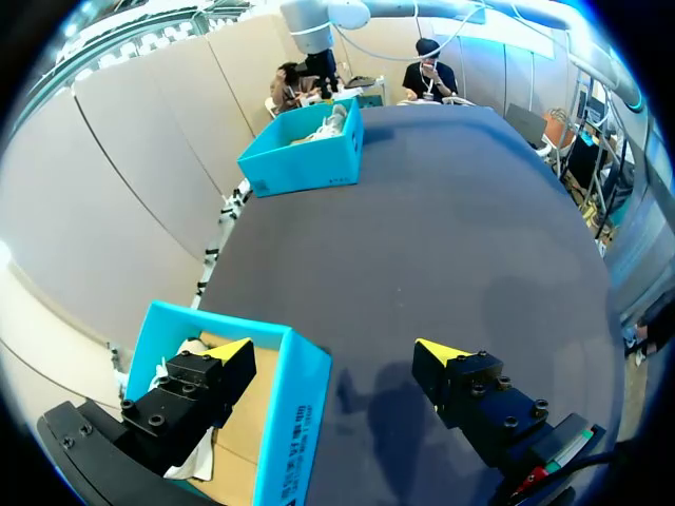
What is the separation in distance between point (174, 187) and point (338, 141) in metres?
1.486

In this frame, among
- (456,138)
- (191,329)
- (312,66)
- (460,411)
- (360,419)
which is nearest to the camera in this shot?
(460,411)

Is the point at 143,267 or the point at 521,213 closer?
the point at 521,213

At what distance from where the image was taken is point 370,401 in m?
0.263

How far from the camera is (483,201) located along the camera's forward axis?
41.1 cm

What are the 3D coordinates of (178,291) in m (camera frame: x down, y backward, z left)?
(0.231, -1.255, 1.083)

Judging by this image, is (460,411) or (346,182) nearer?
(460,411)

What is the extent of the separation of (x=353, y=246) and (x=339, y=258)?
0.126 ft

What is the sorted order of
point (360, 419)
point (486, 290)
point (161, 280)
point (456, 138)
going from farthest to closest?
1. point (161, 280)
2. point (456, 138)
3. point (486, 290)
4. point (360, 419)

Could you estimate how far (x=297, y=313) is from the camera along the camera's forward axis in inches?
14.70

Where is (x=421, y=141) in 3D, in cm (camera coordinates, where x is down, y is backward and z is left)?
(-37.3, -60.8, -27.4)

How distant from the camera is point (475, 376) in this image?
60mm

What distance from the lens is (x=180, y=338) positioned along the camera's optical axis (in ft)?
1.110

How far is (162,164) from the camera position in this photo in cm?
114.8

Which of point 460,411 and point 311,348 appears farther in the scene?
point 311,348

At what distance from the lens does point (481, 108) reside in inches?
28.85

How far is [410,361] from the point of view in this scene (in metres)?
0.282

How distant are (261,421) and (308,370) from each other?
0.155 m

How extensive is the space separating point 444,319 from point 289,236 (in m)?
0.357

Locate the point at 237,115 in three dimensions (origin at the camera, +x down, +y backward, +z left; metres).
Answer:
(-1.556, -1.899, 1.066)

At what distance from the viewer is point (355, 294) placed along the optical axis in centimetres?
36.9

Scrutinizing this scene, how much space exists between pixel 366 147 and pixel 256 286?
53.4 cm

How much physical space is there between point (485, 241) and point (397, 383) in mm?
300
